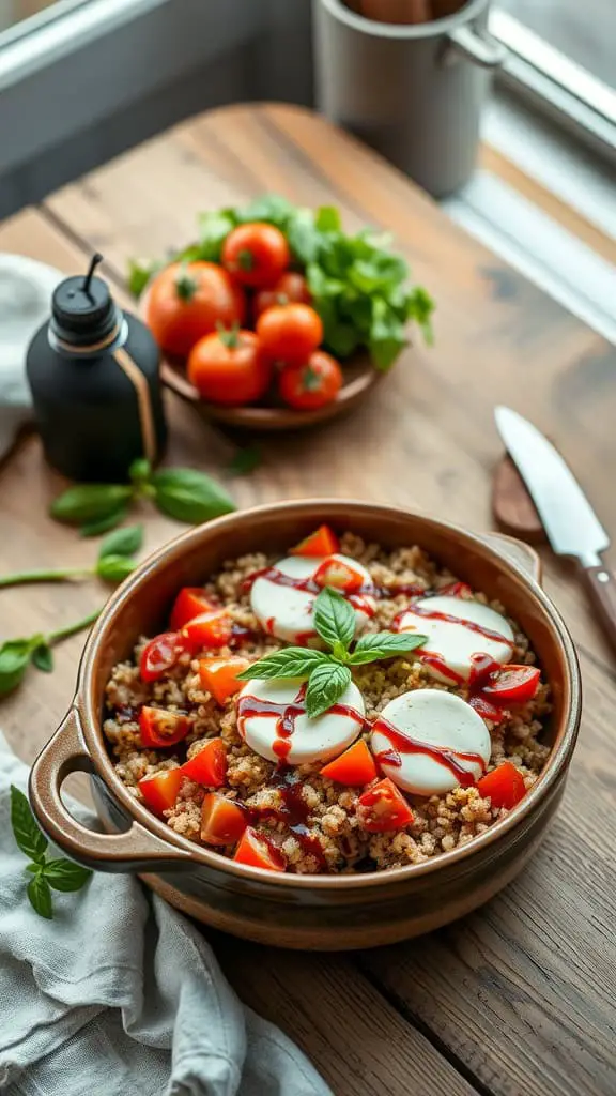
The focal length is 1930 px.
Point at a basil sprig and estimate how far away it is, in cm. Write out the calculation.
Position in the image: (335, 658)
Edge pixels: (237, 679), (427, 637)
Apparent size = sqrt((427 - 237)^2 + (679 - 637)^2) = 195 px
True size: about 9.1 cm
Depth = focal length * true size / apparent size = 1930 * 9.1 / 195 = 90.1 cm
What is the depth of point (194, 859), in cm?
84.6
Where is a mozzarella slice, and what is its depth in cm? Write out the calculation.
Position in the image: (293, 725)
Edge pixels: (237, 716), (360, 729)
Apparent size = sqrt((360 - 237)^2 + (729 - 716)^2) = 124 px
True size: about 5.7 cm
Depth = focal length * true size / apparent size = 1930 * 5.7 / 124 = 88.7 cm
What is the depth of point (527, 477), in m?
1.062
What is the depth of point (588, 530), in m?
1.037
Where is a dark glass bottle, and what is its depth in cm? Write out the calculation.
Position in the image: (94, 383)
Edge pixels: (92, 259), (110, 481)
Apparent size = sqrt((110 - 92)^2 + (481 - 259)^2) = 223 px
True size: about 11.9 cm
Depth = focal length * true size / apparent size = 1930 * 11.9 / 223 = 103.0 cm
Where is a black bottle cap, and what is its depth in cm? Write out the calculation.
Position in the image: (83, 308)
Edge pixels: (78, 346), (93, 256)
Apparent size = sqrt((93 - 78)^2 + (346 - 256)^2) = 91 px
True size: about 4.8 cm
Depth = focal length * true size / apparent size = 1930 * 4.8 / 91 = 101.8 cm
